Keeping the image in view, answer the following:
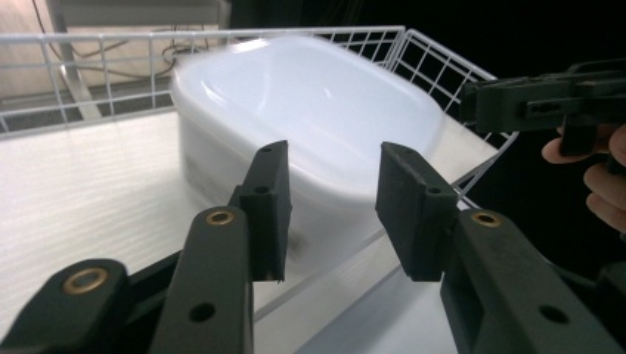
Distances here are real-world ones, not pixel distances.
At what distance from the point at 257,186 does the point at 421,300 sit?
0.389m

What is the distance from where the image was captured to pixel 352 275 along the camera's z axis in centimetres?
38.5

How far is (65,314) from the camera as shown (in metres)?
0.050

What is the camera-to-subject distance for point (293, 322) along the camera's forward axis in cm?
32.7

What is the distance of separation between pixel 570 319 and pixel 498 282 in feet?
0.036

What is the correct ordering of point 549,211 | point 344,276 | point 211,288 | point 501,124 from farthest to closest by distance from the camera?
point 549,211 > point 344,276 > point 501,124 > point 211,288

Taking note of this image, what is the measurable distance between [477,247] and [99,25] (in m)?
1.631

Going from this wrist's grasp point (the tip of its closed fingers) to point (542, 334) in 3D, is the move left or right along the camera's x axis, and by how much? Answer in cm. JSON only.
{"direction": "right", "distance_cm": 2.5}

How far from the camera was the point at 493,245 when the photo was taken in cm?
6.8

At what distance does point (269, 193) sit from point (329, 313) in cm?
29.9

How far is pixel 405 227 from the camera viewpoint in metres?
0.094

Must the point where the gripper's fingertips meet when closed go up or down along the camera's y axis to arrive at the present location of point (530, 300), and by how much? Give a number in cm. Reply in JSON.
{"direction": "down", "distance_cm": 1.9}

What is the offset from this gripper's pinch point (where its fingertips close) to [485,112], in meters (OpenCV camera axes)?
(0.081, -0.036, 0.058)

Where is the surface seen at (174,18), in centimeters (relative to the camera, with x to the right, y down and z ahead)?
(-57.4, -66.1, 132.2)

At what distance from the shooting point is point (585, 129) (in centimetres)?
17.6

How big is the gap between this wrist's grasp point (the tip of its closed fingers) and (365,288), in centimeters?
30.1

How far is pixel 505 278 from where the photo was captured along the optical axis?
0.193ft

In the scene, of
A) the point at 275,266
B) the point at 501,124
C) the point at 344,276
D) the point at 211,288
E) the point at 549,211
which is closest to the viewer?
the point at 211,288

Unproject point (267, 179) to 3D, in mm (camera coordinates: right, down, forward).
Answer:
(-13, 1, 89)

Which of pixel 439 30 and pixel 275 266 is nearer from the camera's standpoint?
pixel 275 266

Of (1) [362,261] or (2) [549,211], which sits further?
(2) [549,211]

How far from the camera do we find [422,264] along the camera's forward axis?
0.294ft

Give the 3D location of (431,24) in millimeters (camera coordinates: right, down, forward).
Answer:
(253, -327, 680)

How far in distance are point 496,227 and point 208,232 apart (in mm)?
66

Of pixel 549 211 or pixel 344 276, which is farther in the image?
pixel 549 211

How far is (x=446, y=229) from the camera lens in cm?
8.3

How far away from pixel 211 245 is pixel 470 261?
0.055m
